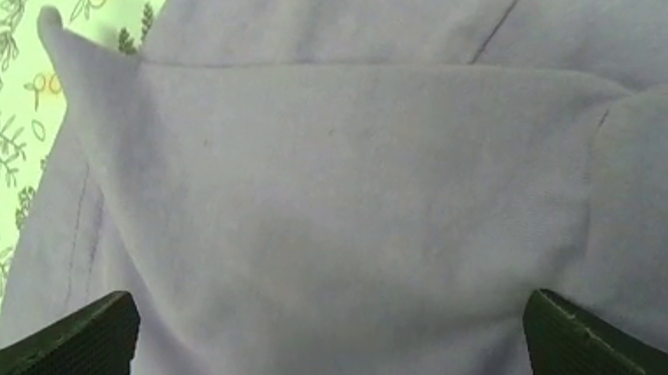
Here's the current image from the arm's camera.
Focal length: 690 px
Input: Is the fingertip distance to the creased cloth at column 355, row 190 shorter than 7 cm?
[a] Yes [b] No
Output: a
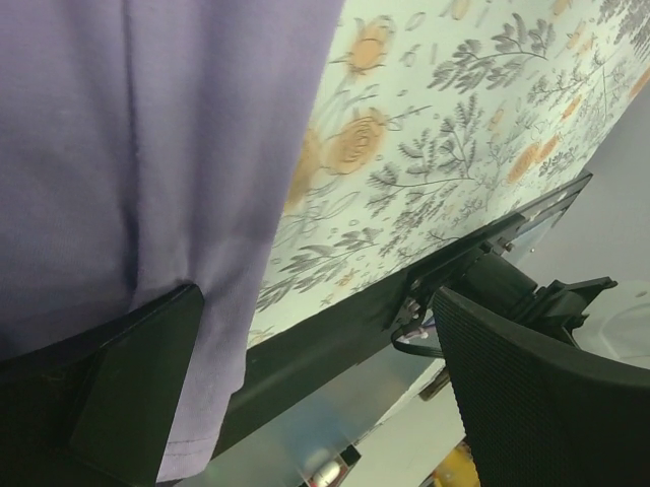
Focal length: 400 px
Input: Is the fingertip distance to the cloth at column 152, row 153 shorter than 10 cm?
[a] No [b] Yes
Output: b
